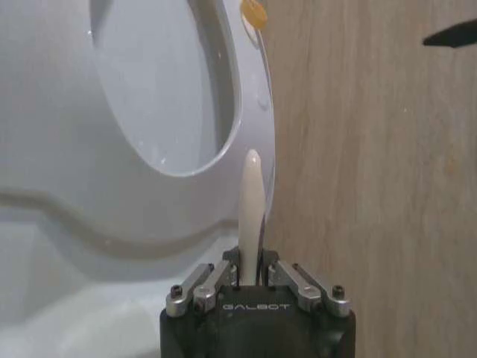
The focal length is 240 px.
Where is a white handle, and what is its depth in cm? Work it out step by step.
Location: (250, 216)
Edge pixels: (238, 217), (264, 217)
Span in the image = 264 − 238 = 26 px
True span ≈ 2.1 cm
Distance from the camera = focal length × true span / span in the image = 240 × 2.1 / 26 = 19.4 cm
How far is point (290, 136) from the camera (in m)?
0.78
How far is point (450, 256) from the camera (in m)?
0.49
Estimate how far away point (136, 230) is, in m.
0.27
